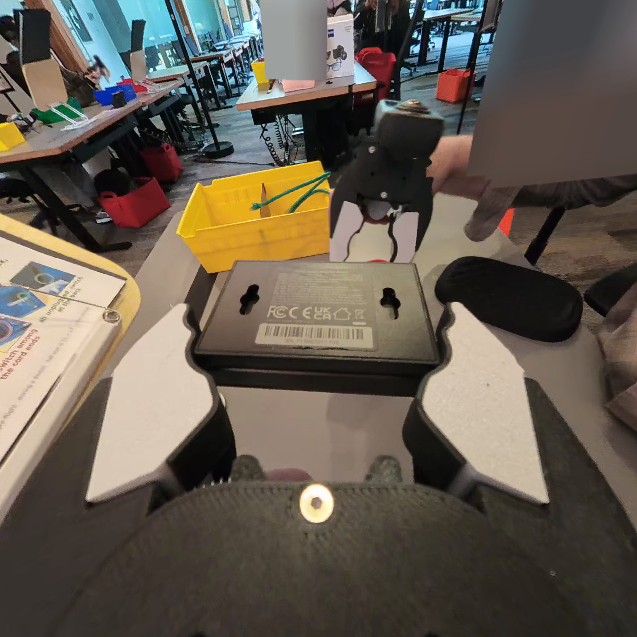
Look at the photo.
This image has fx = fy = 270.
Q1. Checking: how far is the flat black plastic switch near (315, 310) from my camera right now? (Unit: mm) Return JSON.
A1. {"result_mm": 97}

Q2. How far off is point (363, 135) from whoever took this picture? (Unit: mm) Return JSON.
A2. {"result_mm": 2735}

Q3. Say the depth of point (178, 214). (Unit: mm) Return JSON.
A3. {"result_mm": 744}

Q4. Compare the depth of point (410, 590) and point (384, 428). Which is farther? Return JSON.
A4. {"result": "point (384, 428)"}

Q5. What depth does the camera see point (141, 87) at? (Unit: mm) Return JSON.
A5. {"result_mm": 2675}

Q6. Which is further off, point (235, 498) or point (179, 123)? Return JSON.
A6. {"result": "point (179, 123)"}

